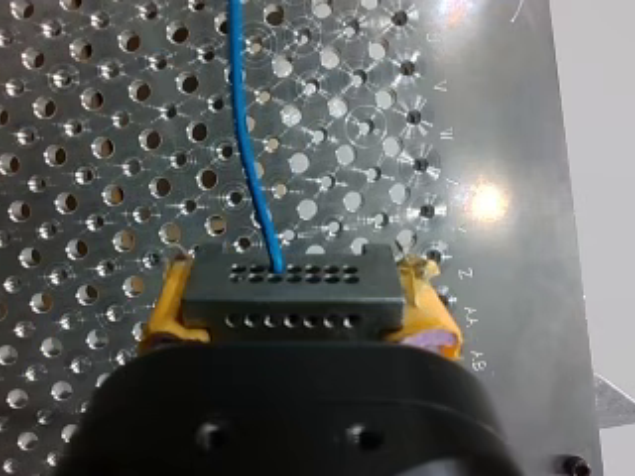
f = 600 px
The point at column 340, row 197 has a depth from the camera of 10.7 inches.
The camera sees the point at column 177, row 354 at a depth of 3.3 inches.
From where the picture was taken, the point at column 433, row 116 is about 10.6 inches away.
The segment joining the point at column 433, row 116 and the point at column 177, row 354 has a length of 8.2 inches.
